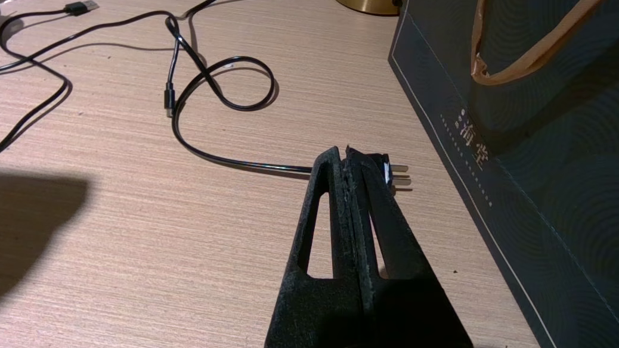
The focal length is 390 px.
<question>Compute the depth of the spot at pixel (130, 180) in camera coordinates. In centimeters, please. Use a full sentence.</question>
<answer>The distance from the camera to the spot at pixel (130, 180) is 28.0 centimeters.</answer>
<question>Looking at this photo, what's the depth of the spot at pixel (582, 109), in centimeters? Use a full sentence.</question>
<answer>Measured from the camera, the spot at pixel (582, 109) is 18.1 centimeters away.</answer>
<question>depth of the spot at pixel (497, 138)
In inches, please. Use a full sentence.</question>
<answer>The depth of the spot at pixel (497, 138) is 9.7 inches.</answer>
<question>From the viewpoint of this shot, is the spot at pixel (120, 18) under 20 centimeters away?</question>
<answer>No</answer>
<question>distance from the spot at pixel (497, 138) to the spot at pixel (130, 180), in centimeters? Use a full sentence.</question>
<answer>The straight-line distance between the spot at pixel (497, 138) and the spot at pixel (130, 180) is 25.5 centimeters.</answer>
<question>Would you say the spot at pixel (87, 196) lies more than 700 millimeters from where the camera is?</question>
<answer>No</answer>
